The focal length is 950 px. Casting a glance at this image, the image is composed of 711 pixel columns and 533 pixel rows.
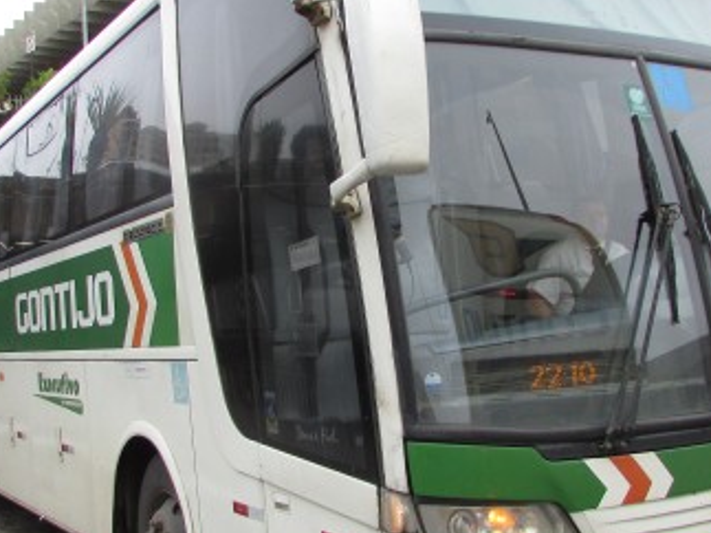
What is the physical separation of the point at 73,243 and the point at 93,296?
18.8 inches

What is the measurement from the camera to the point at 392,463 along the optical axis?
2.85 meters

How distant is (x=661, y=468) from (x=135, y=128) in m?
3.19

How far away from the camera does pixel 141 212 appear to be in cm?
470

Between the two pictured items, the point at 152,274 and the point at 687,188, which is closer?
the point at 687,188

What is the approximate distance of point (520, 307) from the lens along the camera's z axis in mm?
3037

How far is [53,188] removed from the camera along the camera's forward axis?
6.21 m

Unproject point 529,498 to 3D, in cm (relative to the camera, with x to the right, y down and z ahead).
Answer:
(52, 69, 281)

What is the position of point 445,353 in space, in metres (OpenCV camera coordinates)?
(0.28, 0.27, 2.92)

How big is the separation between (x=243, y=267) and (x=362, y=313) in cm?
92

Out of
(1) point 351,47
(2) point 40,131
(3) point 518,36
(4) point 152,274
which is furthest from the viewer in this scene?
(2) point 40,131

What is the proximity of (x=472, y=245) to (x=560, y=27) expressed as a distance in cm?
95

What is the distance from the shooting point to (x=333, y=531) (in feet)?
10.4

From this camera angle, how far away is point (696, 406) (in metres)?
3.12

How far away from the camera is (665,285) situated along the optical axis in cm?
318

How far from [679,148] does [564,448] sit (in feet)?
4.06

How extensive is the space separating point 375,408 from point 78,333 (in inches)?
125

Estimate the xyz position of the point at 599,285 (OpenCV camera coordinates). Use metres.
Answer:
(0.82, 0.06, 3.14)

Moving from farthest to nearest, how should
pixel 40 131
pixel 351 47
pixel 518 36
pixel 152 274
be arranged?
pixel 40 131 → pixel 152 274 → pixel 518 36 → pixel 351 47

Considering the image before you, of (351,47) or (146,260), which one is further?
(146,260)

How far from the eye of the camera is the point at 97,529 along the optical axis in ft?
17.7

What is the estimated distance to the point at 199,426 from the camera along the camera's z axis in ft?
13.7

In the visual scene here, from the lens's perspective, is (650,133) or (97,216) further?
(97,216)
